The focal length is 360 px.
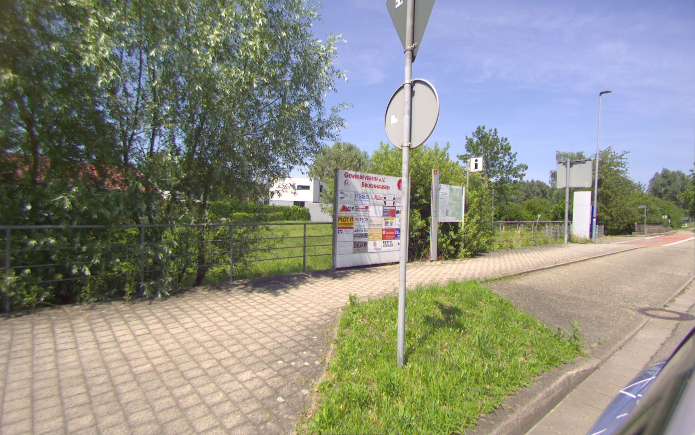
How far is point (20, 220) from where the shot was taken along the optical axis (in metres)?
4.73

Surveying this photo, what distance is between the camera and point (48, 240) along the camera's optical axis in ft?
16.7

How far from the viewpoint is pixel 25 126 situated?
17.1 ft

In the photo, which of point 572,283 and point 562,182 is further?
point 562,182

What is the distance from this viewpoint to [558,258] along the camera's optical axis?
36.3 ft

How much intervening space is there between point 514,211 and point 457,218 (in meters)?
49.7

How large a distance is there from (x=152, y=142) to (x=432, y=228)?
22.4 ft

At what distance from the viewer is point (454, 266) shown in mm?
8828

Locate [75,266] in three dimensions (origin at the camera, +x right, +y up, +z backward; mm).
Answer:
(-3534, -682, -4756)

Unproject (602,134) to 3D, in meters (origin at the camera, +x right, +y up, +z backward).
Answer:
(14.52, 4.23, -20.10)

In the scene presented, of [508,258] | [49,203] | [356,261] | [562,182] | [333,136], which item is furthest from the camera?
[562,182]

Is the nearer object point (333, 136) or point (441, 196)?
point (333, 136)

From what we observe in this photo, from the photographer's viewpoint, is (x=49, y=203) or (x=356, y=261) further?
(x=356, y=261)

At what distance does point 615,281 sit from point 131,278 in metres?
9.76

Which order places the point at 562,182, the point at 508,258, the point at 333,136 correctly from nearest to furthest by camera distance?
the point at 333,136, the point at 508,258, the point at 562,182

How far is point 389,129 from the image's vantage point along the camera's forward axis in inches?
131

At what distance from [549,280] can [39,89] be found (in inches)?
367

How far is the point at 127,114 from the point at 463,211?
28.2 ft

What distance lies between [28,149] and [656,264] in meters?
15.5

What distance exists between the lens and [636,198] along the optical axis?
43826mm

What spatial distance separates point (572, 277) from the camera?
8301mm

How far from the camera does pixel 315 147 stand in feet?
24.0

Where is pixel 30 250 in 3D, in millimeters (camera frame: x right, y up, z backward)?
(-3890, -448, -4482)
